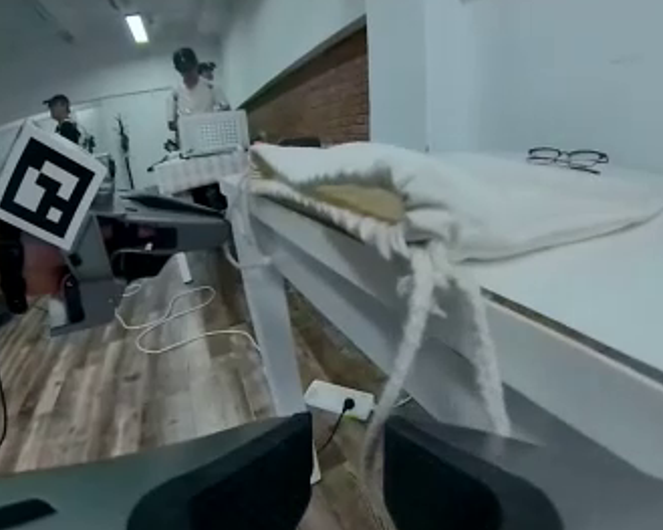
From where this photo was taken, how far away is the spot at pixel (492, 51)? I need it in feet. 2.9 feet
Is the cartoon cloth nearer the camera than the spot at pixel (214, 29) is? not in this picture
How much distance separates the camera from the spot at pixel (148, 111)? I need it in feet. 15.0 feet
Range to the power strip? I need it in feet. 3.2 feet
